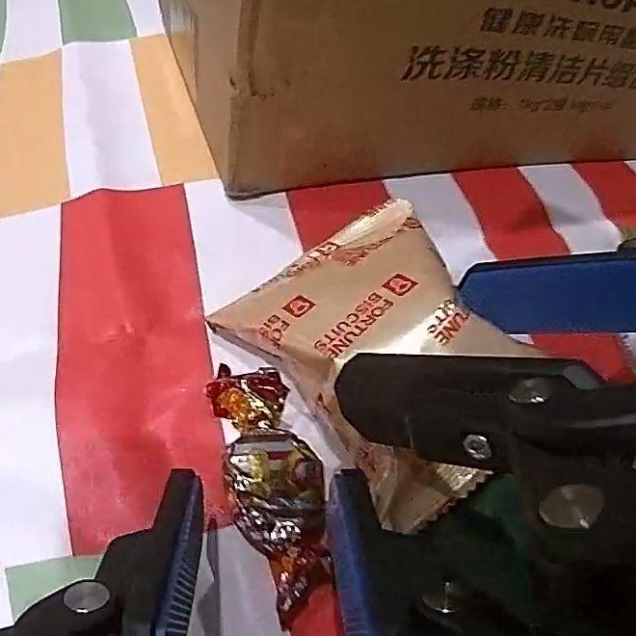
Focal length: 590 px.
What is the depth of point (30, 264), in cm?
17.4
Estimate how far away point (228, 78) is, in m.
0.157
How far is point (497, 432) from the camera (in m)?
0.082
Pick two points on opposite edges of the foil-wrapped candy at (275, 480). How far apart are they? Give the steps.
True size: about 5.6 cm
Opposite edges: (252, 372), (302, 602)
Size in the image = sqrt((302 - 252)^2 + (602 - 372)^2) = 235 px
